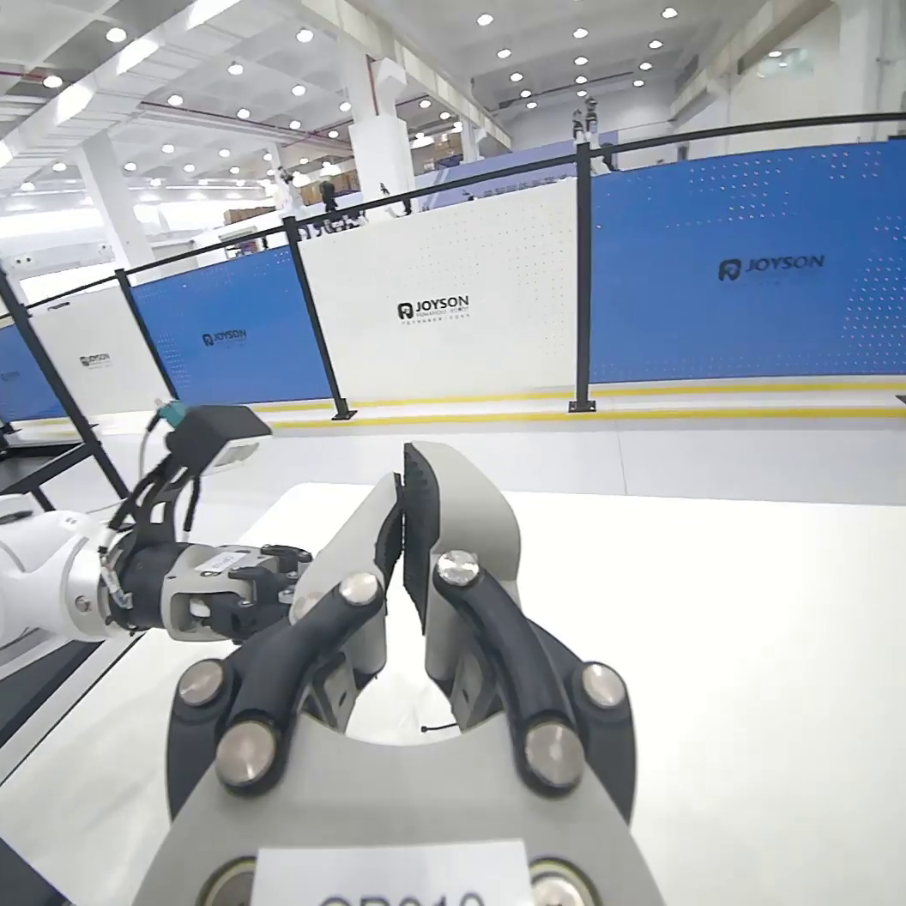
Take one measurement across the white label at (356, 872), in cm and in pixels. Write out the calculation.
Physical size ≈ 3.2 cm
Opposite edges: (256, 872), (528, 872)
Size in pixels = 528 − 256 = 272 px
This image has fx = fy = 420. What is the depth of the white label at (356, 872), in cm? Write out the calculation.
Distance from the camera = focal length × physical size / size in pixels = 420 × 3.2 / 272 = 4.9 cm
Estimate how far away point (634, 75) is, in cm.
510.4
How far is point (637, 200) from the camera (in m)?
1.609
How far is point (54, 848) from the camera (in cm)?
31.7
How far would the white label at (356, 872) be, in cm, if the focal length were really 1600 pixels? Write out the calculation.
Distance from the camera = focal length × physical size / size in pixels = 1600 × 3.2 / 272 = 18.8 cm
